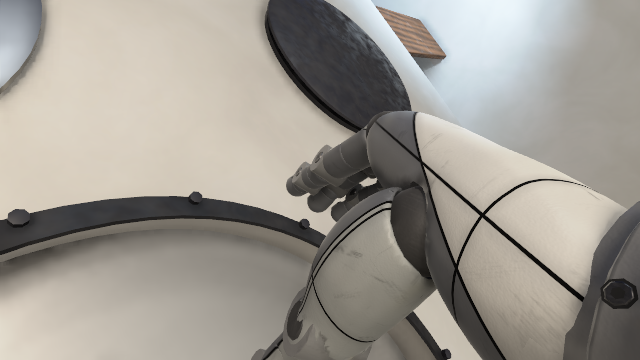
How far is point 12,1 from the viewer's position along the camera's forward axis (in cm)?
49.1

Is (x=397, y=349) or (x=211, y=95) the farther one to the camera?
(x=211, y=95)

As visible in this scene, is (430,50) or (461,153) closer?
(461,153)

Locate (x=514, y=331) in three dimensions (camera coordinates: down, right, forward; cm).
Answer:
(2.5, 3.2, 5.6)

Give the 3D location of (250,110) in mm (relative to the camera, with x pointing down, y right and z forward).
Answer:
(-147, -147, 720)

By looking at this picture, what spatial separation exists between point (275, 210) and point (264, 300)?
0.171 meters

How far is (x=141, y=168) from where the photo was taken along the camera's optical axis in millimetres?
505

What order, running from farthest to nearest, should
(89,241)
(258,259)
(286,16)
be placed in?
1. (286,16)
2. (258,259)
3. (89,241)

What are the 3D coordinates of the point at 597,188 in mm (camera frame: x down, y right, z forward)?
(52, 1707, 2096)

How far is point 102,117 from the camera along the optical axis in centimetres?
50.8

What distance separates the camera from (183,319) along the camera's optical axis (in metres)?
0.423

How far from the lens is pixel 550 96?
2128mm

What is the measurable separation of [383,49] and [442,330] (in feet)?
3.650

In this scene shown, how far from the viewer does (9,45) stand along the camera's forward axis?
458 mm

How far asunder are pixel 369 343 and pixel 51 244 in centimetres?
40.4

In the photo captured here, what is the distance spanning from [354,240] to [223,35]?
82.2 cm

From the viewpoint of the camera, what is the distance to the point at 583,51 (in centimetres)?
198.3

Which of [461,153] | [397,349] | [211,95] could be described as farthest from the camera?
[211,95]

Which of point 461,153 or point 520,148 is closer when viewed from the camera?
point 461,153

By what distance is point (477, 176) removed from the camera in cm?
7.4

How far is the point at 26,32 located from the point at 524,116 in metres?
2.492

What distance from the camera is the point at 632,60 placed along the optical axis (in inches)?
73.59

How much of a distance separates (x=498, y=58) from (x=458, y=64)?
254 millimetres
